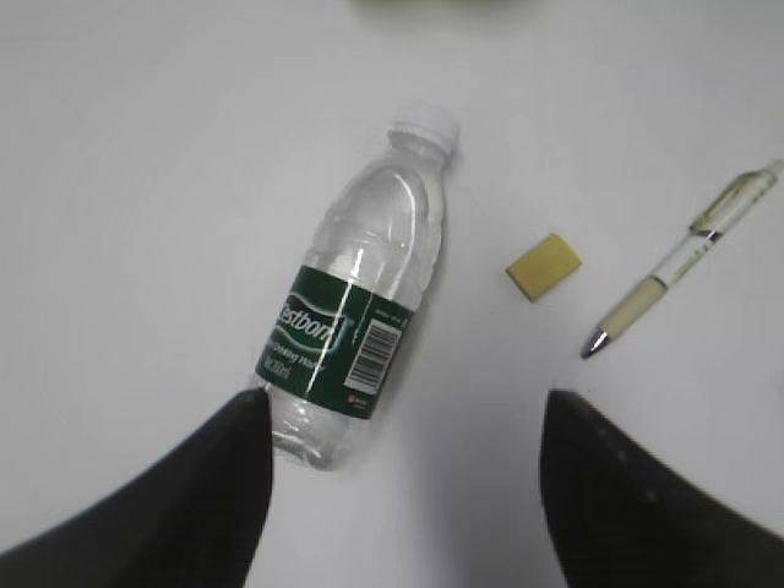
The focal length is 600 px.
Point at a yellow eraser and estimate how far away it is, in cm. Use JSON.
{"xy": [551, 260], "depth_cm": 30.4}
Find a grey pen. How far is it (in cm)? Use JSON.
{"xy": [750, 186], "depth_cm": 30.9}
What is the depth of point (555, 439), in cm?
10.9
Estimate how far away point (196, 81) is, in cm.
33.9
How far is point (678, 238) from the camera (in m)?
0.314
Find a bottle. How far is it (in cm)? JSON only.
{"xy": [365, 272], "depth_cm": 26.3}
